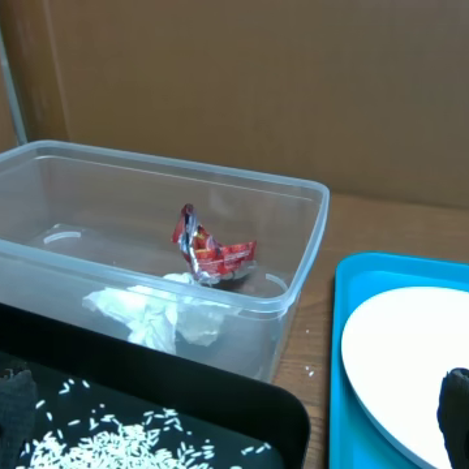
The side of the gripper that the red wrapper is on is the left.
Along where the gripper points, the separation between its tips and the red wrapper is 9 in.
